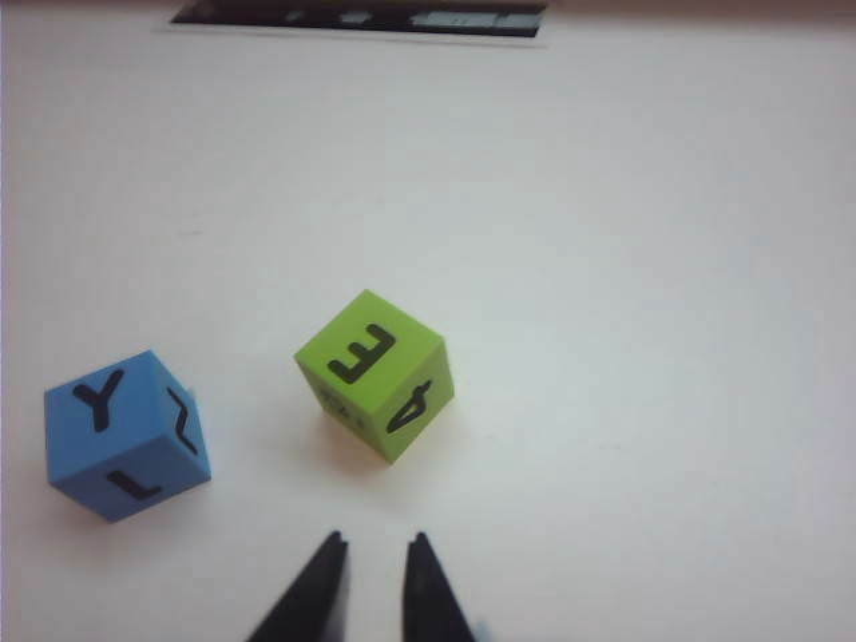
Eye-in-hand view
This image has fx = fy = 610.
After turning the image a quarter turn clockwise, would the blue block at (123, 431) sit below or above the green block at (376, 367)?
above
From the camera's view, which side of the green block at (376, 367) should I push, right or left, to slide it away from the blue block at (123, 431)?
left
